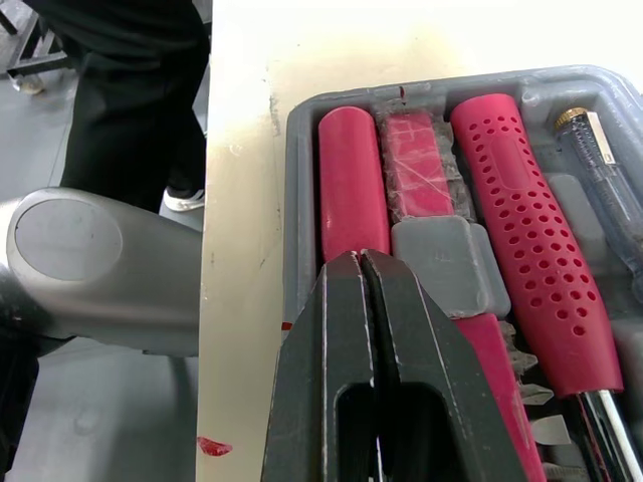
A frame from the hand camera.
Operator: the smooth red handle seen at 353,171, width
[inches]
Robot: 0.8 inches
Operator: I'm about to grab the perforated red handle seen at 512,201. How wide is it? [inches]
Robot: 0.8 inches
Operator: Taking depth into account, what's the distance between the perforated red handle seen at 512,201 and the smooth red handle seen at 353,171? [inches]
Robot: 1.9 inches
